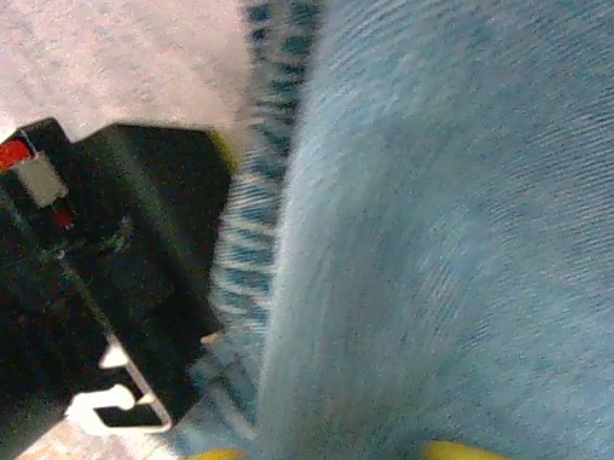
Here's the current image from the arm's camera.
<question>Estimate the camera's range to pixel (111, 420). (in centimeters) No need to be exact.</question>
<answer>12 cm</answer>
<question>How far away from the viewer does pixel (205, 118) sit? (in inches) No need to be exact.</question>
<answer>8 in</answer>
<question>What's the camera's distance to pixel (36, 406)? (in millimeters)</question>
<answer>117 mm</answer>
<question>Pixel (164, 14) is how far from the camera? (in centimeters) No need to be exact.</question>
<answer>21 cm</answer>
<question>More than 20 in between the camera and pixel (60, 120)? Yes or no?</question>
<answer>no</answer>
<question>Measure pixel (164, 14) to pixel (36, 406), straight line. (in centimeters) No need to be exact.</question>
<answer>15 cm</answer>
